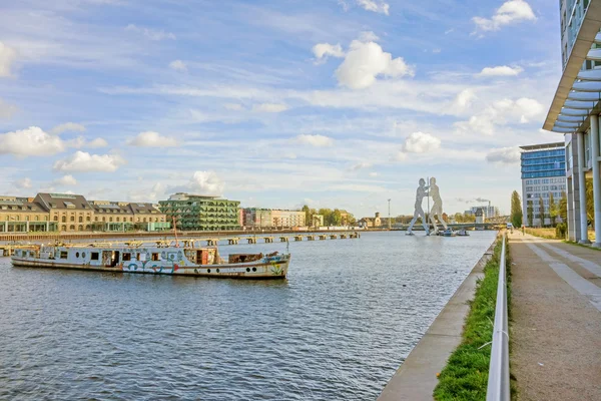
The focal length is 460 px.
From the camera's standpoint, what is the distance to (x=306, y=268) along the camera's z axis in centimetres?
5906

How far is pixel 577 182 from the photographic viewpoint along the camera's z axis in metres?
58.6

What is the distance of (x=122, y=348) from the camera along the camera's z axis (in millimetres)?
21719

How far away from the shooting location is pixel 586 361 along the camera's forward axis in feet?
36.6

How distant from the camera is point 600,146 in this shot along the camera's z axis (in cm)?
4697

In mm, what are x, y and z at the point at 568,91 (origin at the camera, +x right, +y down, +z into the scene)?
(22490, -9122, 38938)

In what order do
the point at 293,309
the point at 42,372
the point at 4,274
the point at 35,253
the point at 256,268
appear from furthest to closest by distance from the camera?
1. the point at 35,253
2. the point at 4,274
3. the point at 256,268
4. the point at 293,309
5. the point at 42,372

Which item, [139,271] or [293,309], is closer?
[293,309]

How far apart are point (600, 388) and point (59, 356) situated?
67.3 feet

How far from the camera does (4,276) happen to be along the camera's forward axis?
54.6 metres

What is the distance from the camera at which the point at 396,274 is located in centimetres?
4928

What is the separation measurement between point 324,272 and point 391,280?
11168 mm

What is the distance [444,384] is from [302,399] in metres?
6.43

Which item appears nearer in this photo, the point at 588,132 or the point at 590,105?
the point at 590,105

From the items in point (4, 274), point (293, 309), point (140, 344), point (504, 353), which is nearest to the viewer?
point (504, 353)

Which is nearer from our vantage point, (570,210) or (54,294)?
(54,294)

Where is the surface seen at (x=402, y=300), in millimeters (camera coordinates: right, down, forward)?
(7075, 6935, 32281)

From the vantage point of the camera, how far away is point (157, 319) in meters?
28.4

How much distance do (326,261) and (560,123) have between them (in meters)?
35.6

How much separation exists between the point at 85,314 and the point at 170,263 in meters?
21.9

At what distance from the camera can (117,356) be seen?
2050 cm

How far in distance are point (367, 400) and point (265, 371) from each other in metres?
4.64

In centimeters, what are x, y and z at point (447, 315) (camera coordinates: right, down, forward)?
(577, 451, 1823)
